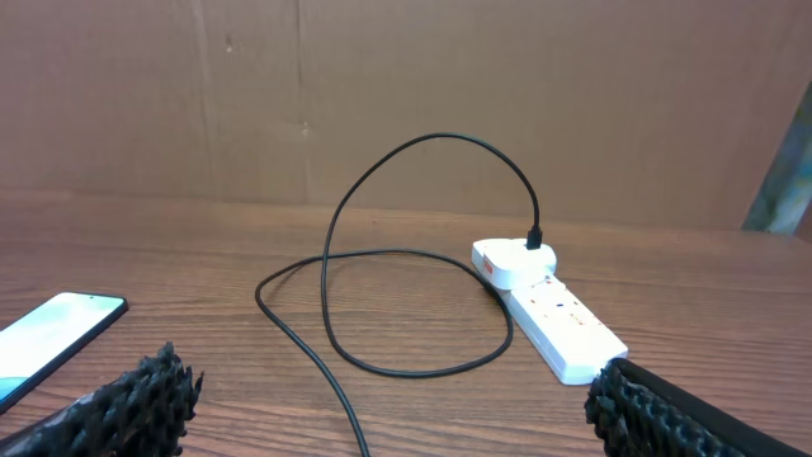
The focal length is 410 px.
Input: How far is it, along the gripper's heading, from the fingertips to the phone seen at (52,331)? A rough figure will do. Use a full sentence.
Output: The along-axis distance from the fingertips to the phone seen at (52,331) works out to 208 mm.
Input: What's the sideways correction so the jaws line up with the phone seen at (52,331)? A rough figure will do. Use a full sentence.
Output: The lateral move that lines the hand up with the phone seen at (52,331) is 303 mm to the left.
